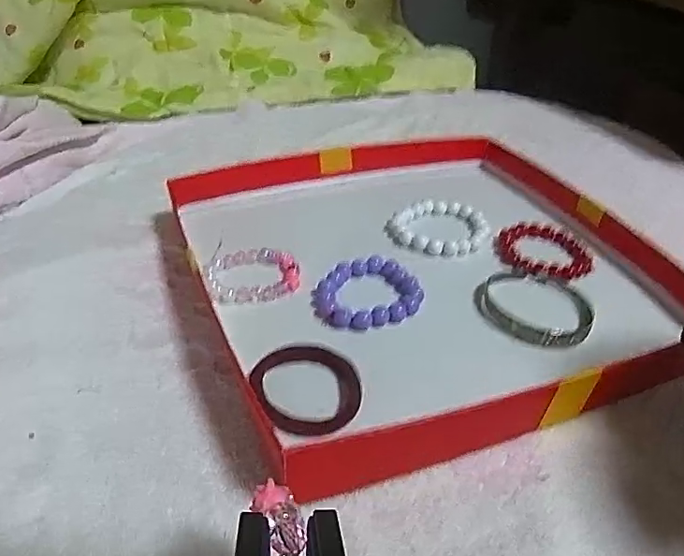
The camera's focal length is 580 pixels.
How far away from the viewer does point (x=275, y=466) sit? About 198 millimeters.
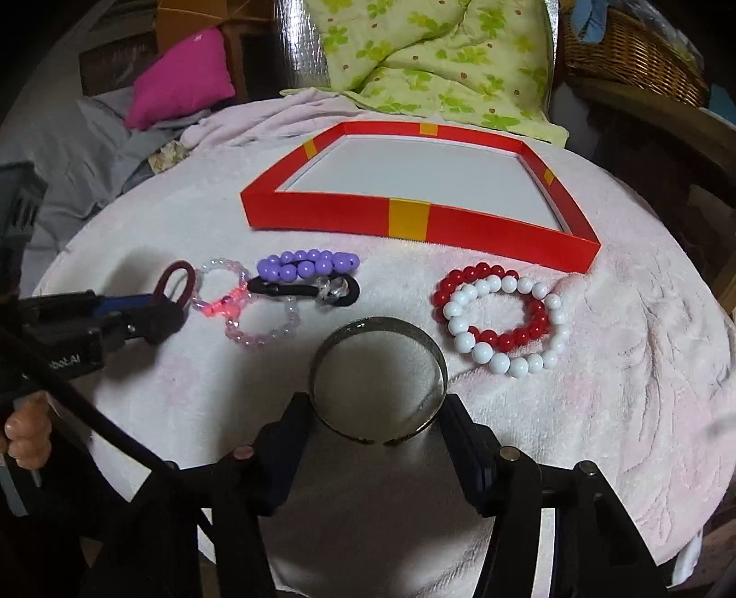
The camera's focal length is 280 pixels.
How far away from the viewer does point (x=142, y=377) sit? About 133 millimeters.
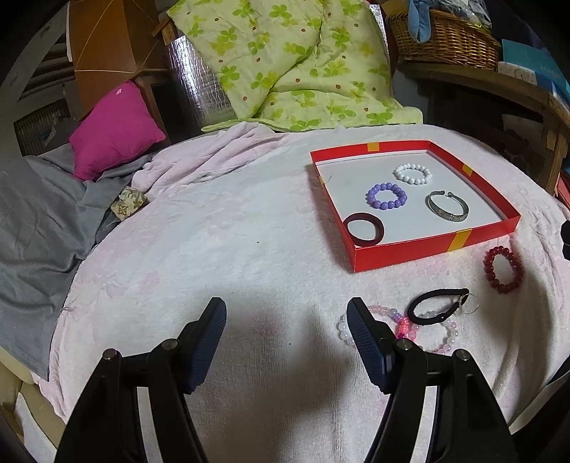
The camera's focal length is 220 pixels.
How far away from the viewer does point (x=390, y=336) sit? About 79 millimeters.
